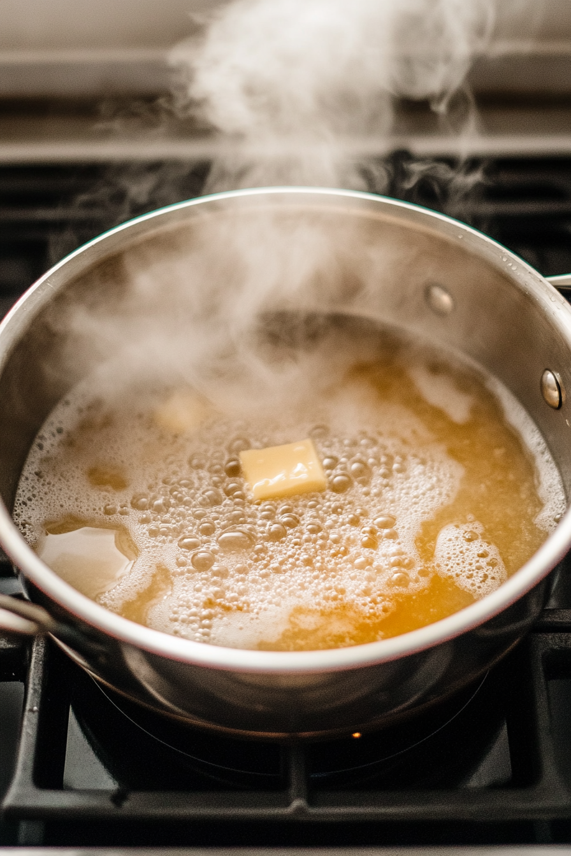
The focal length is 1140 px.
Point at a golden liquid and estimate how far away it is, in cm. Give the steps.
Pixel: (323, 530)
Opposite edges: (14, 514), (563, 497)
Size in the image = sqrt((563 - 14)^2 + (514 - 497)^2) = 549 px
Real size: about 20.9 cm
Depth = focal length * real size / size in the image = 1140 * 20.9 / 549 = 43.4 cm
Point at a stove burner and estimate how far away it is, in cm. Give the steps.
Pixel: (266, 763)
Opposite edges: (92, 746), (485, 746)
Size in the image = 485 - 92 = 393 px
Real size: about 12.7 cm
Depth = focal length * real size / size in the image = 1140 * 12.7 / 393 = 36.8 cm
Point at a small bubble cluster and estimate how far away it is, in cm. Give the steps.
Pixel: (469, 558)
Opposite edges: (443, 529), (496, 588)
Size in the image = sqrt((496 - 443)^2 + (588 - 529)^2) = 79 px
Real size: about 2.9 cm
Depth = focal length * real size / size in the image = 1140 * 2.9 / 79 = 41.8 cm
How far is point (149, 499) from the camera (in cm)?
44.0
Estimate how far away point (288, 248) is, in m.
0.485
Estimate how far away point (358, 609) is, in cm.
40.2
